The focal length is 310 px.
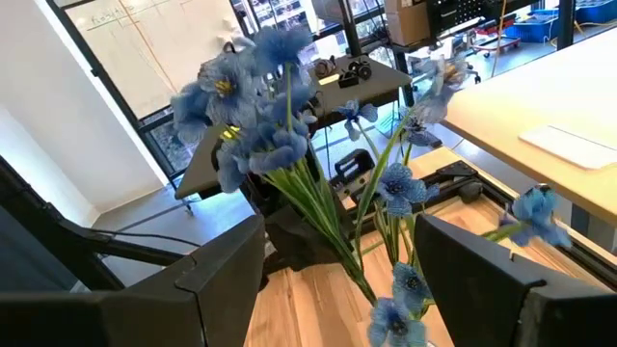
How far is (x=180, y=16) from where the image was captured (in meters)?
2.67

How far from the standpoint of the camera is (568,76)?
903 mm

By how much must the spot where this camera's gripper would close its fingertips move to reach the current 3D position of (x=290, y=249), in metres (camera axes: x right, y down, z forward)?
(-0.031, 0.048, 0.167)

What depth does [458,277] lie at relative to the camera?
7.9cm

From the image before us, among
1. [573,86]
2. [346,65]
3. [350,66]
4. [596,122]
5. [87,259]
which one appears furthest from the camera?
[346,65]

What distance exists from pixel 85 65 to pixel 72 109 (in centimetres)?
43.9

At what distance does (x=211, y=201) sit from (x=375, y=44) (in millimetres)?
2061

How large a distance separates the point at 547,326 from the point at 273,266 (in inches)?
24.00

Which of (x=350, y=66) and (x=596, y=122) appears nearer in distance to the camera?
(x=596, y=122)

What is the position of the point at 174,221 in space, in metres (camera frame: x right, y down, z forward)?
(-1.297, 0.441, 2.873)

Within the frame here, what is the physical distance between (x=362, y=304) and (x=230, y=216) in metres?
2.27

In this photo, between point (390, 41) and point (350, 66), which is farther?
point (390, 41)

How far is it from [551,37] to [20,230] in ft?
16.36

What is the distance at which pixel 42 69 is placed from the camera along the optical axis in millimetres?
2694

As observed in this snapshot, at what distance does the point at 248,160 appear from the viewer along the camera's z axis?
0.17 meters

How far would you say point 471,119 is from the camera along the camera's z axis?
88.8 centimetres

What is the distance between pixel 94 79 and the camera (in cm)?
285.8

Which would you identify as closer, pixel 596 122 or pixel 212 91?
pixel 212 91

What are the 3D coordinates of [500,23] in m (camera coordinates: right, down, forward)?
(1.235, -0.994, 2.047)

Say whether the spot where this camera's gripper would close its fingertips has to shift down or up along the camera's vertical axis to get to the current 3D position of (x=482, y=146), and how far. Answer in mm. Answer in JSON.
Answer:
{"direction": "up", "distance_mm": 88}

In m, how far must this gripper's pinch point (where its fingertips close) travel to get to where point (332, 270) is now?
0.50

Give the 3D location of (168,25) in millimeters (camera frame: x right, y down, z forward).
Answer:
(-1256, -1272, 2658)

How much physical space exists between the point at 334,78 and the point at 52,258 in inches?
102.13

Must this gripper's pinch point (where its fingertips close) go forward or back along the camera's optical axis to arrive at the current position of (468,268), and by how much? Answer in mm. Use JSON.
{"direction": "back", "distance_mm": 34}

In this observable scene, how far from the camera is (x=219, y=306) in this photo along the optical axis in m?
0.07

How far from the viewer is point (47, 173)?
9.445 feet

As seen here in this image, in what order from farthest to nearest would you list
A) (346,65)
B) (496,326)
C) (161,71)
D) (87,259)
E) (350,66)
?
(161,71) → (346,65) → (350,66) → (87,259) → (496,326)
